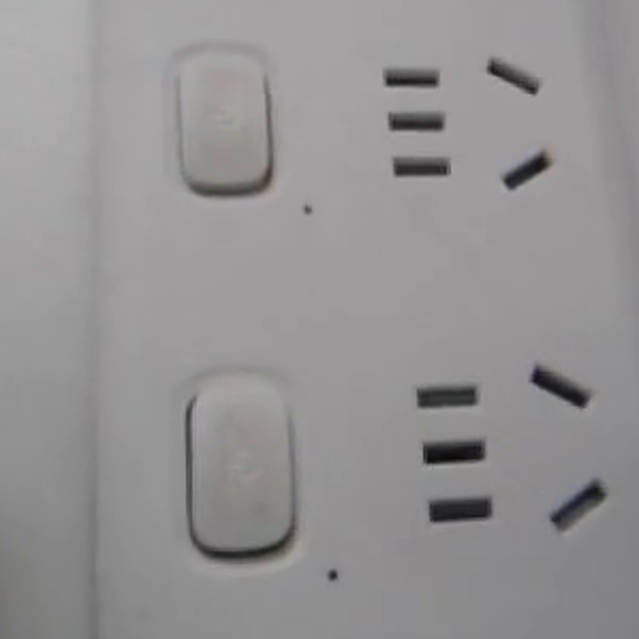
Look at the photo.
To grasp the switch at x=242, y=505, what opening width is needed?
1.1 centimeters

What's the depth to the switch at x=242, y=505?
11.5 centimeters

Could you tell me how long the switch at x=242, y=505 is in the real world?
1.9 centimeters

